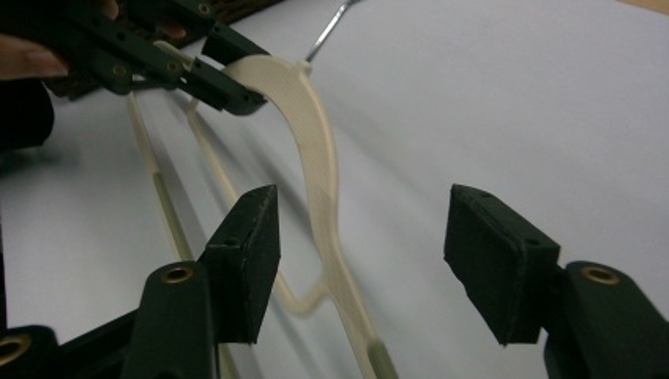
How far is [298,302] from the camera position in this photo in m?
0.176

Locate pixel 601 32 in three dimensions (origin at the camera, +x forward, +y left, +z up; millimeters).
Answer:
(270, -213, 124)

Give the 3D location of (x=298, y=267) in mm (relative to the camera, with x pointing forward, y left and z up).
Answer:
(187, 19, -43)

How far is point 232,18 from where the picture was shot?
352mm

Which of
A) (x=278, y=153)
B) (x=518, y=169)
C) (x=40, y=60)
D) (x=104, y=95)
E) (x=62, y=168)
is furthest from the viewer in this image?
(x=104, y=95)

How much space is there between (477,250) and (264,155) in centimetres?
18.1

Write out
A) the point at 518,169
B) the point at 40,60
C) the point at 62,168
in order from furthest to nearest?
1. the point at 62,168
2. the point at 518,169
3. the point at 40,60

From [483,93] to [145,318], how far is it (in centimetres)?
25.4

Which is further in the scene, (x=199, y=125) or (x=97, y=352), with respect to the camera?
(x=199, y=125)

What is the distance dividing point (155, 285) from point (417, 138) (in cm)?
19.7

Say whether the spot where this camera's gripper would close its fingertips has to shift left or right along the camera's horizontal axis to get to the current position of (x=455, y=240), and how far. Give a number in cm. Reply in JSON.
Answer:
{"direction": "right", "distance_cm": 2.5}

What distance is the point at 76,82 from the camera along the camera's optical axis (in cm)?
30.4

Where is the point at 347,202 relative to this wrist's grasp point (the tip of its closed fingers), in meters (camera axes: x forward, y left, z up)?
(0.096, 0.000, -0.002)

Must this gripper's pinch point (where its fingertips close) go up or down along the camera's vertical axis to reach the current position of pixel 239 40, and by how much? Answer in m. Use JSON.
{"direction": "up", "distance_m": 0.084}

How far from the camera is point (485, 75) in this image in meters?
0.260

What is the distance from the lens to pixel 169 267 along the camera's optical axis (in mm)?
68

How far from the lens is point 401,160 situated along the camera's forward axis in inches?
8.70

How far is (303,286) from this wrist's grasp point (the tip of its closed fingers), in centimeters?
8.5

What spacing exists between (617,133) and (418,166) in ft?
0.407

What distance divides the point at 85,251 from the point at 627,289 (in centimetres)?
25.8

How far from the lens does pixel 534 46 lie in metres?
0.271

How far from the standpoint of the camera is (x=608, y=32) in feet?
0.882

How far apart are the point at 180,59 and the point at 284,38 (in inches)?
7.07

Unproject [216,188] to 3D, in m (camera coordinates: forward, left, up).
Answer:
(0.229, 0.078, 0.000)

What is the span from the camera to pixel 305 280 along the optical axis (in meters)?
0.183

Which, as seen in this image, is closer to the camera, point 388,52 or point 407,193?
point 407,193

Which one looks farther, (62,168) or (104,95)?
(104,95)
